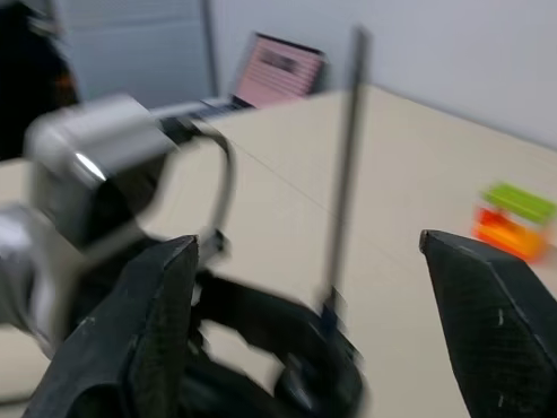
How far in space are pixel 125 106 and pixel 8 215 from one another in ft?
0.391

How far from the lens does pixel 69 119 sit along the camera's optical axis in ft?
0.486

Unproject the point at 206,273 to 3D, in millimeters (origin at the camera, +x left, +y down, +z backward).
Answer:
(32, 29, -199)

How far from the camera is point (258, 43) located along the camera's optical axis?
1.101 m

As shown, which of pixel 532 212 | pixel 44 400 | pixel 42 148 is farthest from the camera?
pixel 532 212

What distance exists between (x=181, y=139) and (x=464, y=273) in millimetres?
115

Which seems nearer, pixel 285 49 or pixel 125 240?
pixel 125 240

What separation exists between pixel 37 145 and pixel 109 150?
0.025 m

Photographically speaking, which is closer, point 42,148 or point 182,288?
point 182,288

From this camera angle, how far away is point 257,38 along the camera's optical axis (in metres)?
1.104

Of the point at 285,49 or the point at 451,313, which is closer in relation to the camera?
the point at 451,313

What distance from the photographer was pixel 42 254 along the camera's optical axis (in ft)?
0.574

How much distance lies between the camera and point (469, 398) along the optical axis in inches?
3.16

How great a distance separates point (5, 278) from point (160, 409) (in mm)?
183

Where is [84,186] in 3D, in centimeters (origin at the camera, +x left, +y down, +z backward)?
(6.1, -0.7, -14.0)

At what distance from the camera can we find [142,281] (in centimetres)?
7.5

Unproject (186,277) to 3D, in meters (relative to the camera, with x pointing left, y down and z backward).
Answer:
(0.018, 0.014, -0.089)

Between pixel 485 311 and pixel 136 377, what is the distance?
0.056m

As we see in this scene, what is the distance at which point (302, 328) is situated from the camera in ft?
0.542

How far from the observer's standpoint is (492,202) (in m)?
0.441

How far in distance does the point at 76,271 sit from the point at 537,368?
164mm

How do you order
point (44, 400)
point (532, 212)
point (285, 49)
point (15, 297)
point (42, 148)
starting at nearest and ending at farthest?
point (44, 400) < point (42, 148) < point (15, 297) < point (532, 212) < point (285, 49)

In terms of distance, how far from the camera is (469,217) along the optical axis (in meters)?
0.505
